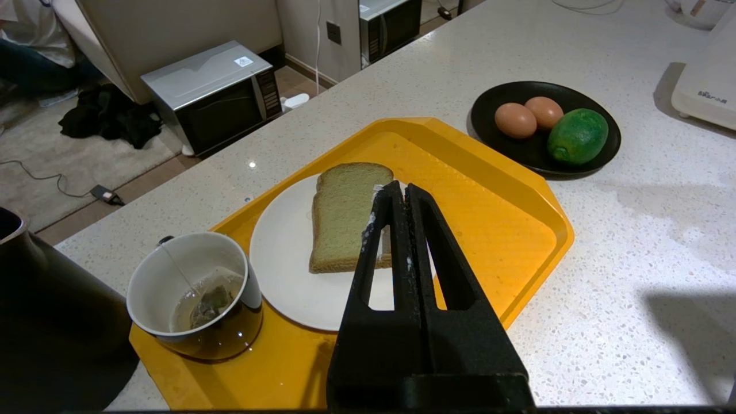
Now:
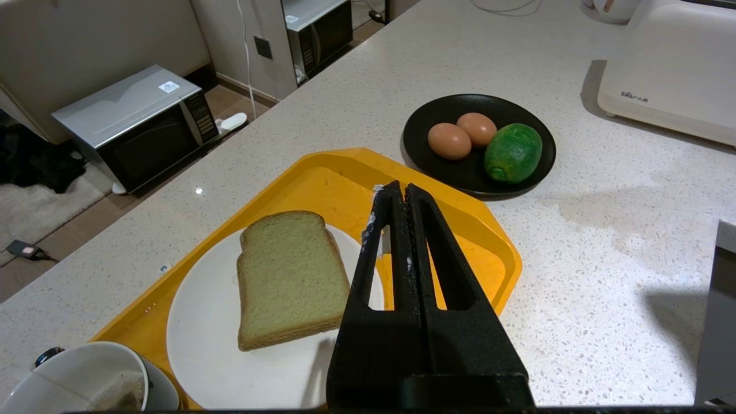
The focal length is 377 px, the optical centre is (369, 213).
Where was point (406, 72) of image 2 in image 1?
[478, 58]
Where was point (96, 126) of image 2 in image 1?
[177, 90]
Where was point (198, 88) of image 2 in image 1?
[269, 65]
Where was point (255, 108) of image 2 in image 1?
[318, 89]
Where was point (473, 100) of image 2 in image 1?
[542, 88]
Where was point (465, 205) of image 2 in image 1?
[525, 178]
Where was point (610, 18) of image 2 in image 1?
[697, 23]
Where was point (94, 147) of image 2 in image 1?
[173, 109]
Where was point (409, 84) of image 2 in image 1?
[480, 69]
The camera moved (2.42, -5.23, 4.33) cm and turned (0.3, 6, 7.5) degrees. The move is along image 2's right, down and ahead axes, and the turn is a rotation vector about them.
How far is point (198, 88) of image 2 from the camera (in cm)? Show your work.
In image 1: (269, 65)
Lens distortion: small
Corrected for the turn = (269, 65) rotated by (-0.3, -6, -7.5) degrees = (206, 79)
Disparity in y = 79 - 88 = -9 px, too small to triangulate
Depth by eye: about 167.2 cm
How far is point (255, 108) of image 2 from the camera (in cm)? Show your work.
In image 1: (318, 89)
Lens distortion: small
Corrected for the turn = (318, 89) rotated by (-0.3, -6, -7.5) degrees = (261, 99)
Disparity in y = 99 - 108 = -9 px, too small to triangulate
Depth by eye: about 207.9 cm
